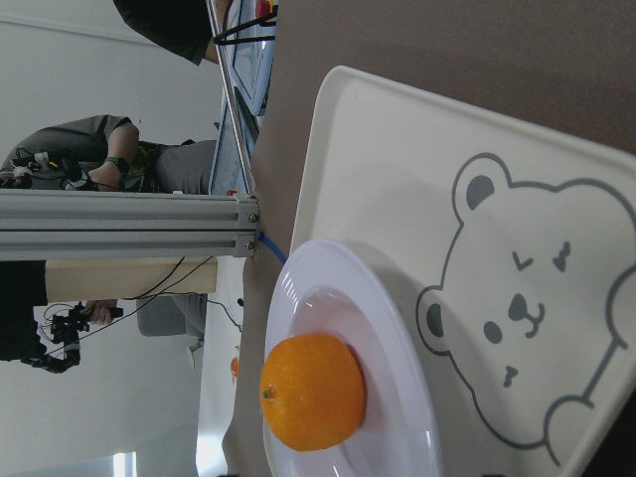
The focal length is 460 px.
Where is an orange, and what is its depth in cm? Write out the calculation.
Pixel: (312, 383)
Endpoints: (312, 333), (312, 449)
Span in the image = 449 - 333 = 116 px
True span ≈ 7.0 cm
Depth = focal length × true span / span in the image = 460 × 7.0 / 116 = 27.8 cm
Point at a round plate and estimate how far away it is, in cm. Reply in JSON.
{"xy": [328, 292], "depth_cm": 30.3}
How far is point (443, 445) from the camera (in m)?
0.239
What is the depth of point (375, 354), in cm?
28.0
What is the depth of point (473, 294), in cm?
21.7
